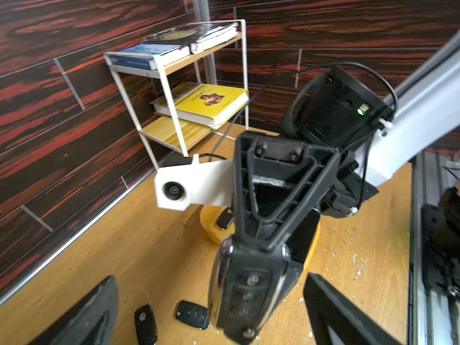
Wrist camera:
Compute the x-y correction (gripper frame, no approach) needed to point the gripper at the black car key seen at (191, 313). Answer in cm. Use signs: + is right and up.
-3.3, -29.4
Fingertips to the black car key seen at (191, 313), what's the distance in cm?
33.2
